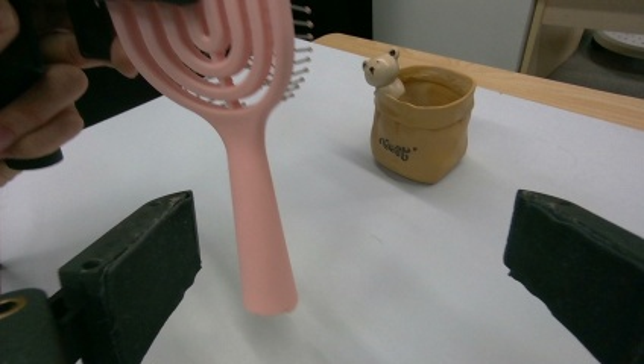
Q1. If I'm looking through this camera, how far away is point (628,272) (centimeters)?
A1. 6.2

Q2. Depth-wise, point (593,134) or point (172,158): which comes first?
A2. point (593,134)

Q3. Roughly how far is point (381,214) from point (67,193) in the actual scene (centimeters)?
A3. 34.0

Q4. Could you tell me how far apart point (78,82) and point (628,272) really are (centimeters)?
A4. 23.7

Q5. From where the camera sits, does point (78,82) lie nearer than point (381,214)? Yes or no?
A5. yes

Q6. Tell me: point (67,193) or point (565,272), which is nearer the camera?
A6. point (565,272)

